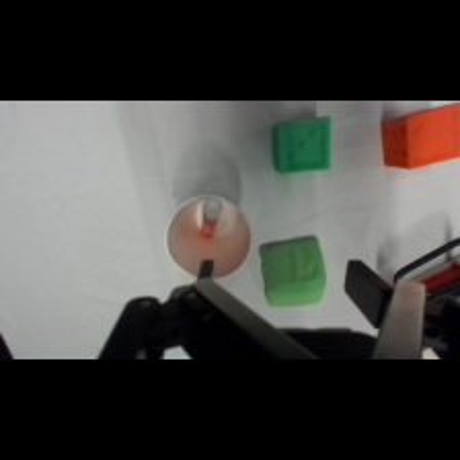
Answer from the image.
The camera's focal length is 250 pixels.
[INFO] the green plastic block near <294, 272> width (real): 8 cm
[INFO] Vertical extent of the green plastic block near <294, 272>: 5 cm
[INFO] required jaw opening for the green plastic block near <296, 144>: 6 cm
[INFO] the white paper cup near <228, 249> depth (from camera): 30 cm
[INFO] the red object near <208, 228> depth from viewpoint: 29 cm
